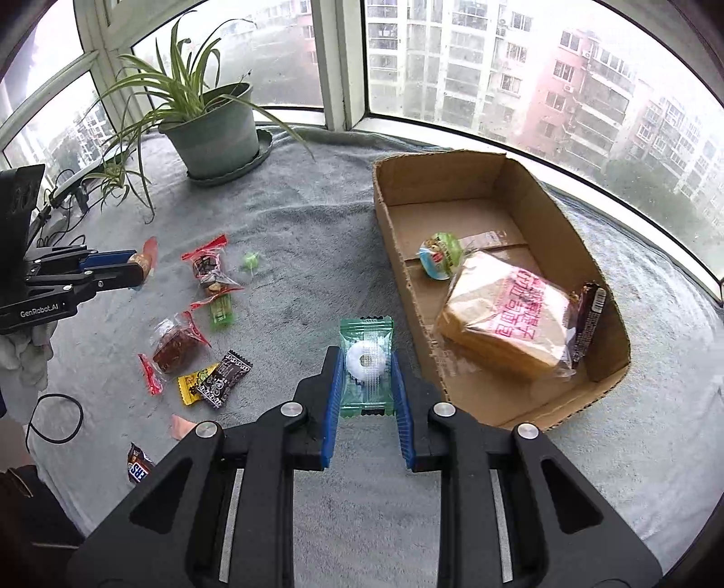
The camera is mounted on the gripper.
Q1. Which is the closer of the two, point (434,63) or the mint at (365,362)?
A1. The mint at (365,362)

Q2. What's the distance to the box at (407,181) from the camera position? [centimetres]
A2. 27.3 cm

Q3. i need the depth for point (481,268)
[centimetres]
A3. 21.1 cm

